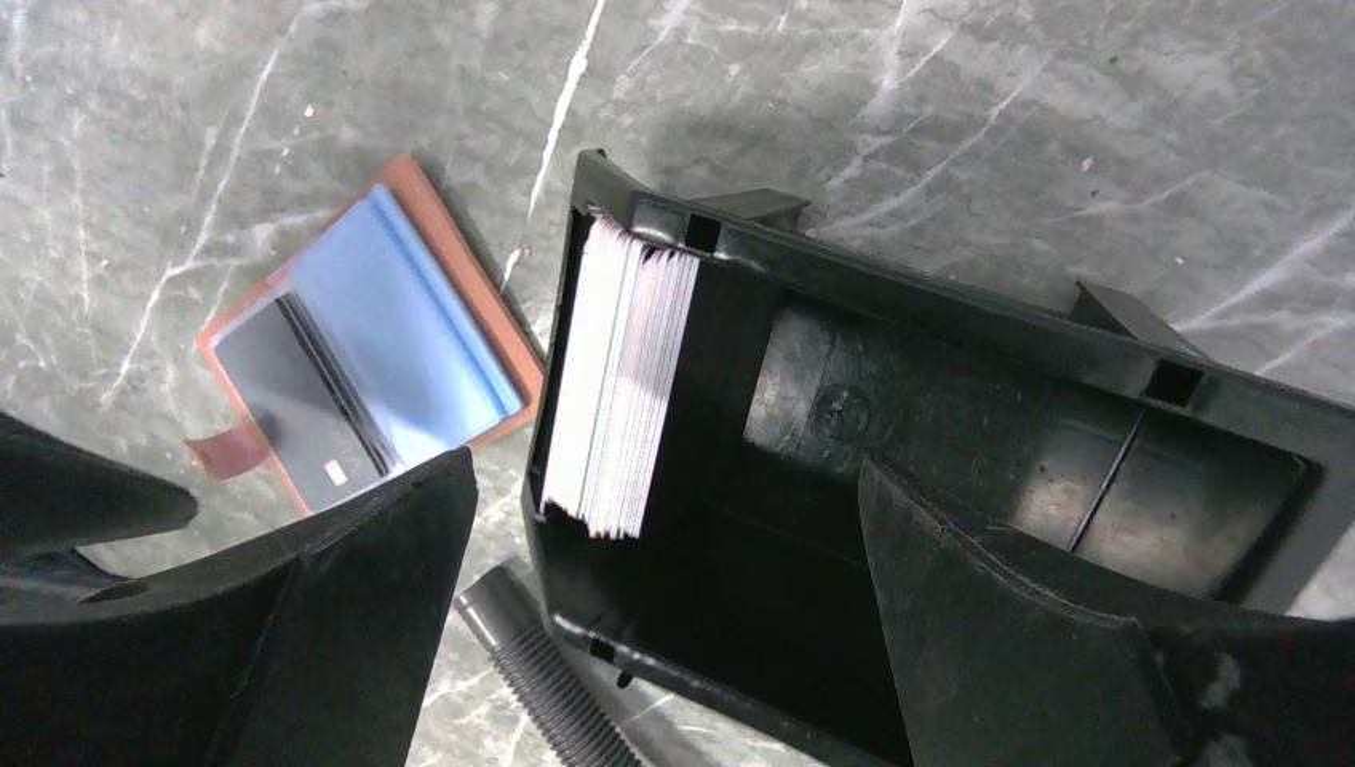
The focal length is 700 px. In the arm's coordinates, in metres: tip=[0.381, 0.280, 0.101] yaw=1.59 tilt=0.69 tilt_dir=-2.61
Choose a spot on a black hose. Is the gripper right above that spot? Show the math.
Black hose: pixel (496, 608)
Spot straight below the gripper: (772, 369)
Error right in the picture ≈ -0.105 m
Error up in the picture ≈ -0.105 m
Picture right, in the arm's axes = (cos(yaw), sin(yaw)) = (cos(1.59), sin(1.59)) = (-0.019, 1.000)
Picture up, in the arm's axes = (-sin(yaw), cos(yaw)) = (-1.000, -0.019)
Move = error right × picture right + error up × picture up = -0.105 × (-0.019, 1.000) + (-0.105) × (-1.000, -0.019) = (0.107, -0.103) m
Target = tip + move = (0.381, 0.280) + (0.107, -0.103) = (0.488, 0.177) m
Distance to move = √(0.107² + (-0.103)²) = 0.149 m
Lined up (within 0.02 m)? 0.149 ≥ 0.02, so no
